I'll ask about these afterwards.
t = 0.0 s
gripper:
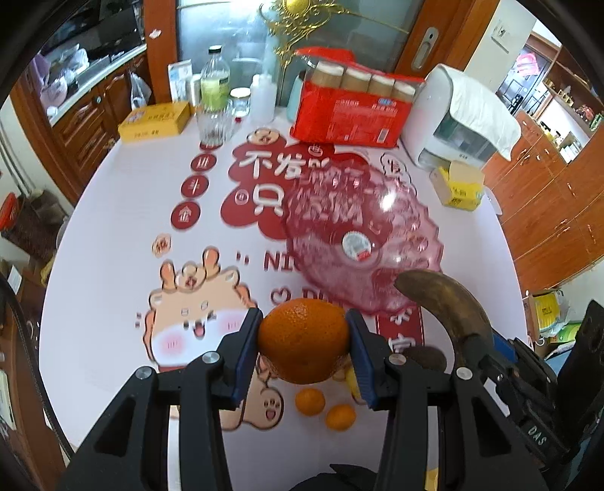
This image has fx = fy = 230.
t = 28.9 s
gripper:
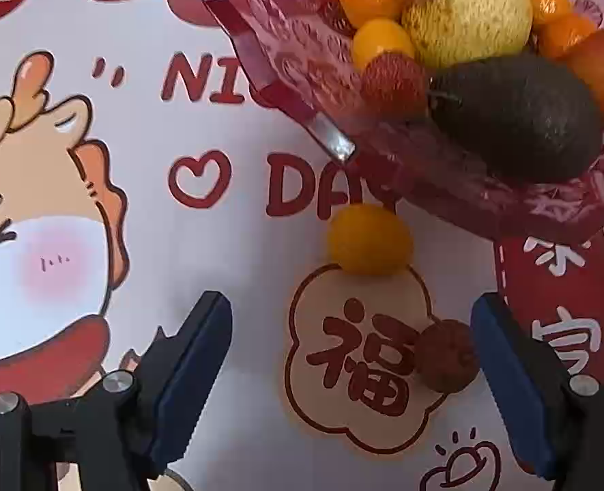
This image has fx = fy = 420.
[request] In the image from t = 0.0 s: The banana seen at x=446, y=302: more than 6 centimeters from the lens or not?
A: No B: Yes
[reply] B
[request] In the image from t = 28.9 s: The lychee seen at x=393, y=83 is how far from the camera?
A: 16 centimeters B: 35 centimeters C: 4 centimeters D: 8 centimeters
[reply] A
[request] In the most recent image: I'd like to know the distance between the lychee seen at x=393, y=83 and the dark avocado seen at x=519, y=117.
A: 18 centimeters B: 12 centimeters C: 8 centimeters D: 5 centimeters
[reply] D
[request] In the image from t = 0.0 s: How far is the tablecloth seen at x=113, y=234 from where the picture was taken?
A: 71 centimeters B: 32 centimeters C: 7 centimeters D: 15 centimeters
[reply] B
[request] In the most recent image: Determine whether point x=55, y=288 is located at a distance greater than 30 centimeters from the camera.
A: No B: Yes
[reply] A
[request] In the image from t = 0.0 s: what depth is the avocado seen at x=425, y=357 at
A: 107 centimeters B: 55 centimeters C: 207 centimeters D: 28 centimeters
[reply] D
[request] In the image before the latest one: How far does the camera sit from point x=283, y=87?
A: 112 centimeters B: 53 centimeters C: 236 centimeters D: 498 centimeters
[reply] B
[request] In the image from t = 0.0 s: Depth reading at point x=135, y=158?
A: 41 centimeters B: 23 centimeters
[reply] A
